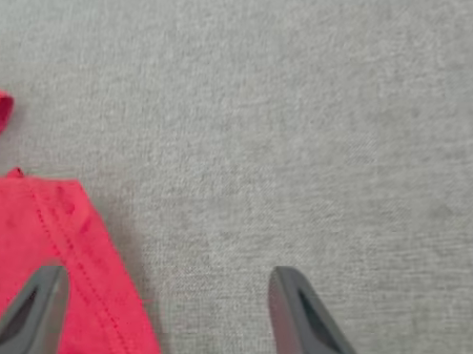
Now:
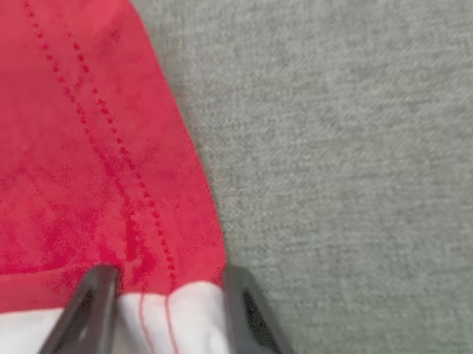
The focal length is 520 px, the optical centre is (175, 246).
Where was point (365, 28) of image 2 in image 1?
[230, 207]
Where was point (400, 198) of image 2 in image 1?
[238, 312]
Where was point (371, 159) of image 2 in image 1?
[226, 288]
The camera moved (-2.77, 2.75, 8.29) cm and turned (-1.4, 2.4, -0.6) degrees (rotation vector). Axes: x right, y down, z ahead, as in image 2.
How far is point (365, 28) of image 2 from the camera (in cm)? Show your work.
Same point in image 1: (230, 207)
Lens distortion: small
Without the rotation = (230, 207) rotated by (1.4, -2.4, 0.6) degrees = (209, 195)
Shift in y = 195 - 28 = 167 px
Pixels from centre = 195 - 246 = -51 px
Depth = (focal length * move down - pixels from centre * move ahead) / shift = (520 * 2.75 - (-51) * 8.29) / 167 = (1430 - (-422.79)) / 167 = 1852.79 / 167 = 11.1 cm
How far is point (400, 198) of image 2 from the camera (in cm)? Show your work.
Same point in image 1: (238, 312)
Lens distortion: small
Without the rotation = (238, 312) rotated by (1.4, -2.4, 0.6) degrees = (215, 299)
Shift in x = 215 - 400 = -185 px
Pixels from centre = 215 - 175 = 40 px
Depth = (focal length * move right - pixels from centre * move ahead) / shift = (520 * (-2.77) - 40 * 8.29) / (-185) = (-1440.4 - 331.6) / (-185) = -1772 / (-185) = 9.6 cm
